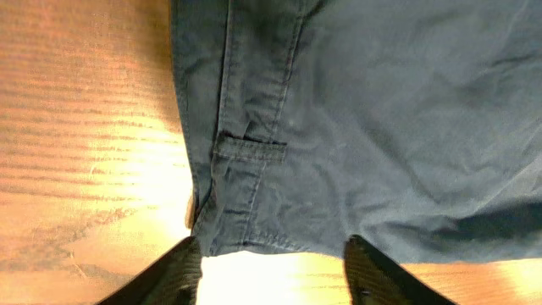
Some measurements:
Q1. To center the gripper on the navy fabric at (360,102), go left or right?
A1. right

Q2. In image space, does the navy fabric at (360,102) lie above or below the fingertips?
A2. above

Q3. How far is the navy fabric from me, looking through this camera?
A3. 18 cm

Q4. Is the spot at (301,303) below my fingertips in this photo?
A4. yes

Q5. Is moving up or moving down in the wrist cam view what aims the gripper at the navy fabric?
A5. up

